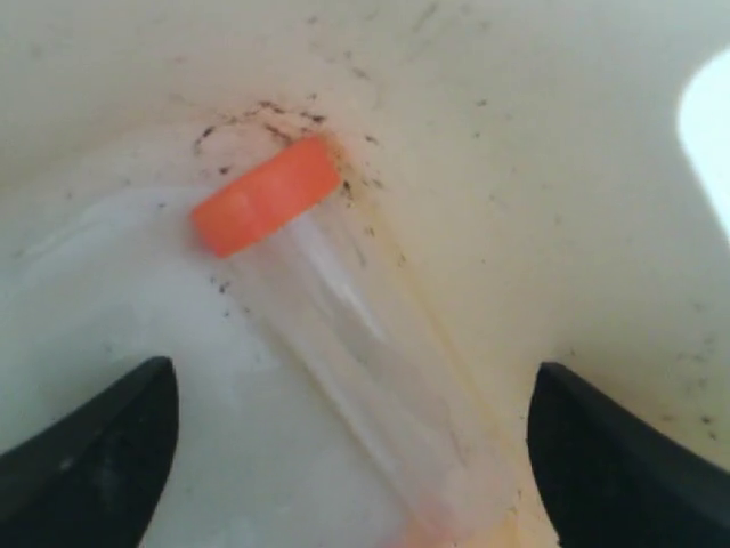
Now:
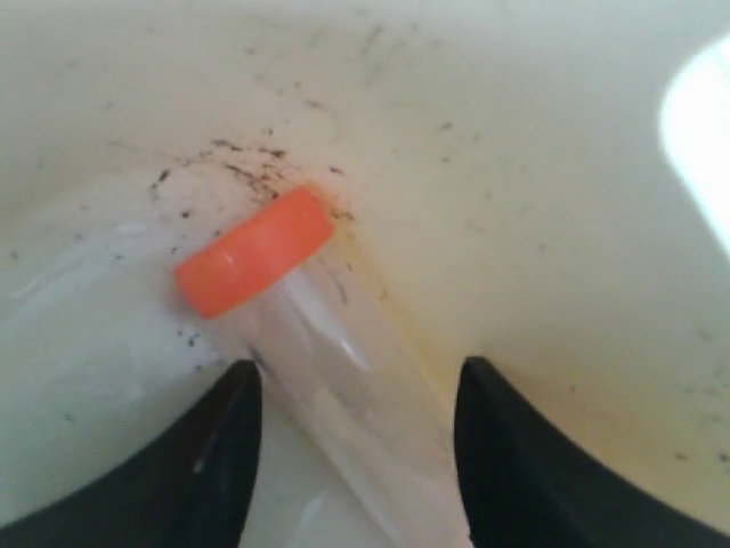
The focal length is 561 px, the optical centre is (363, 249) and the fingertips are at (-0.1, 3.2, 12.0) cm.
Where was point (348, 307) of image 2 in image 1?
[366, 270]
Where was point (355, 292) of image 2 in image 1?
[374, 257]
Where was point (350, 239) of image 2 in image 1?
[376, 205]
